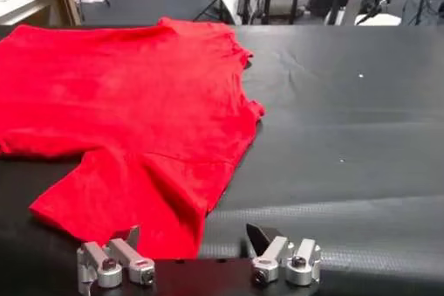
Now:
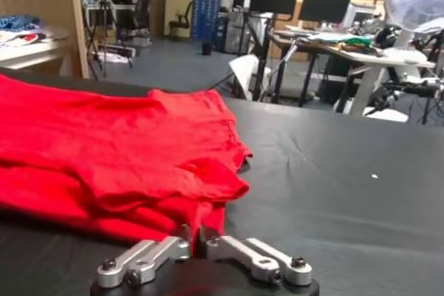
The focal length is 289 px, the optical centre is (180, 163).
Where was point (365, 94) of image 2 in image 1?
[357, 2]
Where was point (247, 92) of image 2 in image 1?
[235, 17]
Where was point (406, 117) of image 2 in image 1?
[399, 19]
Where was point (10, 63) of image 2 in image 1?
[5, 19]
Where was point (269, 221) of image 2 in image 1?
[281, 118]
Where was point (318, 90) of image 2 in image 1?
[309, 3]
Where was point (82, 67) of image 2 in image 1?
[72, 12]
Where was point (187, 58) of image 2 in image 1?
out of view
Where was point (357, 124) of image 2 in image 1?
[347, 34]
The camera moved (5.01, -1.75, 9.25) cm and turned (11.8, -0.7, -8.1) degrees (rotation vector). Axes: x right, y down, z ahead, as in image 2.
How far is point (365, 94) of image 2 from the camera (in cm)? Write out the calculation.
Match in image 1: (357, 2)
Lens distortion: small
With the camera's turn undone = (357, 2) rotated by (-11.8, 0.7, 8.1) degrees = (363, 96)
Parallax in x = 363 - 365 = -2 px, too small to triangulate
Depth by eye ~ 146.2 cm
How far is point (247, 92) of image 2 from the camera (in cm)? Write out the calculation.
Match in image 1: (235, 17)
Lens distortion: small
With the camera's turn undone = (235, 17) rotated by (-11.8, 0.7, 8.1) degrees = (249, 94)
Parallax in x = 249 - 247 = 2 px, too small to triangulate
Depth by eye ~ 307.9 cm
